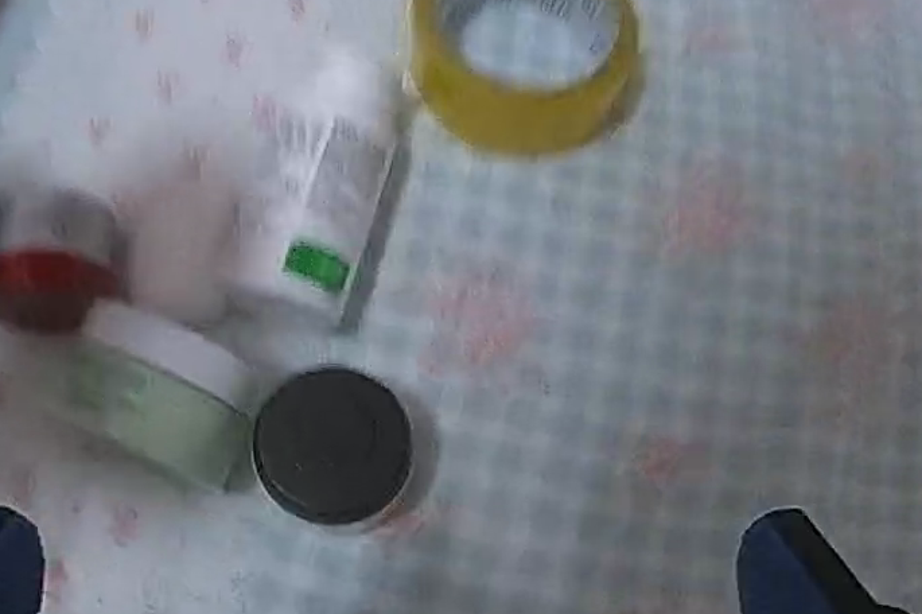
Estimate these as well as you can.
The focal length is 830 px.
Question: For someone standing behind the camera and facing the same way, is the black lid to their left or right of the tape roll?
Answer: left

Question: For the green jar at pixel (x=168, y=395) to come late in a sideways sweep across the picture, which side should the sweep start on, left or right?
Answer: right

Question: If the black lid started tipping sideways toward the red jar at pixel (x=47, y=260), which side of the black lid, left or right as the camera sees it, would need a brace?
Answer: left

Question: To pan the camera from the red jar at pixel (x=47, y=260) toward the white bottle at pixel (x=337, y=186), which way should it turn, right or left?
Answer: right

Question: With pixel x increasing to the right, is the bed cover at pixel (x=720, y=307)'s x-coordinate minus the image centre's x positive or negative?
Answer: positive

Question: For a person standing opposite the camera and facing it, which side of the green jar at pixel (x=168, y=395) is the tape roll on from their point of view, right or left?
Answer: left

